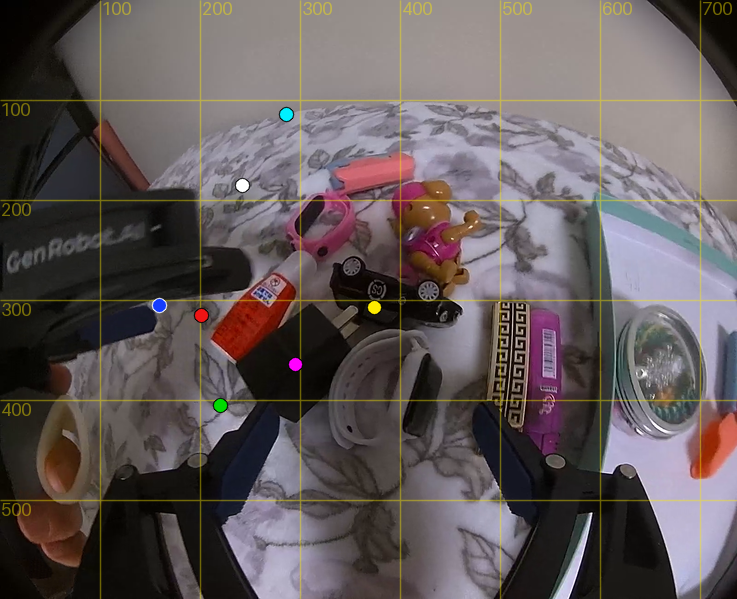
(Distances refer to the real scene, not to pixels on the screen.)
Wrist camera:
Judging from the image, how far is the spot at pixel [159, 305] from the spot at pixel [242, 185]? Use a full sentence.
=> Between the spot at pixel [159, 305] and the spot at pixel [242, 185], the distance is 17.6 centimeters.
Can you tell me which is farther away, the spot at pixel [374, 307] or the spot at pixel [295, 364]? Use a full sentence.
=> Of the spot at pixel [374, 307] and the spot at pixel [295, 364], the more distant from the viewpoint is the spot at pixel [374, 307].
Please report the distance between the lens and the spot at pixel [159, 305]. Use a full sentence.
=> Looking through the camera, the spot at pixel [159, 305] is about 23.0 centimeters away.
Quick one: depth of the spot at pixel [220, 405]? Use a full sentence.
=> The estimated depth of the spot at pixel [220, 405] from the camera is 16.5 centimeters.
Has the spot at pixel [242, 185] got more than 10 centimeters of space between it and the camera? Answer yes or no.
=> yes
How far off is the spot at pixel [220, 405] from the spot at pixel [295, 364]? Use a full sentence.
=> The direct distance between the spot at pixel [295, 364] and the spot at pixel [220, 405] works out to 8.7 centimeters.
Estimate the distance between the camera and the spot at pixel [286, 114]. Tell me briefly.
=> The spot at pixel [286, 114] sits 40.4 centimeters from the camera.
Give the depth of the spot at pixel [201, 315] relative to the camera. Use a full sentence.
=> The distance between the lens and the spot at pixel [201, 315] is 20.7 centimeters.
